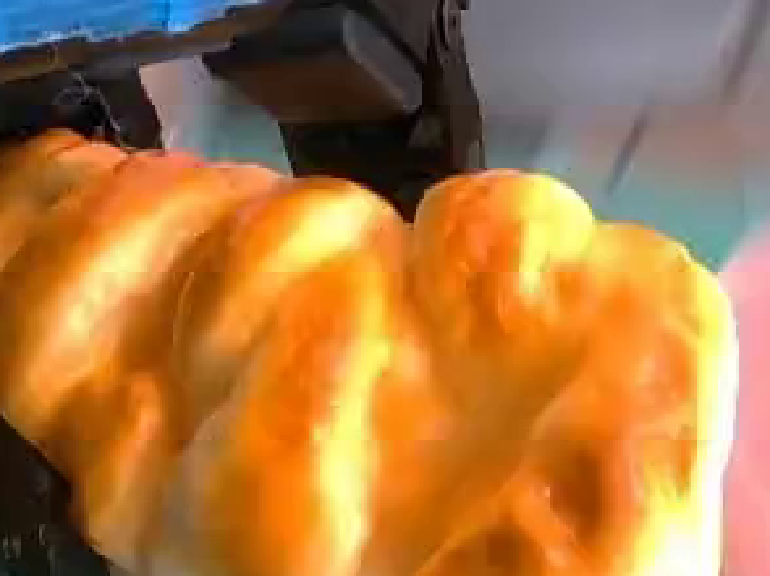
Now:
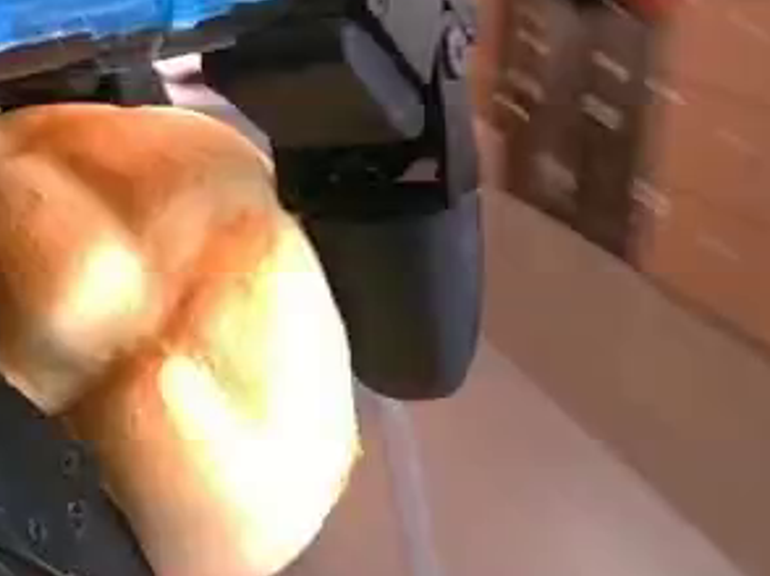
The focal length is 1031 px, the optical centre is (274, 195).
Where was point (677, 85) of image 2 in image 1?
out of view
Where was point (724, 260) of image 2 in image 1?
out of view
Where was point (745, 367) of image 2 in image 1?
out of view
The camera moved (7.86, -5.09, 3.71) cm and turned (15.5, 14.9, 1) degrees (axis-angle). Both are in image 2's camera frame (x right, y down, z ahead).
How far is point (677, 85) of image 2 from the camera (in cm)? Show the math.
In image 1: out of view, so can't triangulate
Depth by eye ≈ 258.7 cm
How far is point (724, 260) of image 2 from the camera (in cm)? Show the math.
In image 1: out of view, so can't triangulate
Depth by eye ≈ 245.7 cm
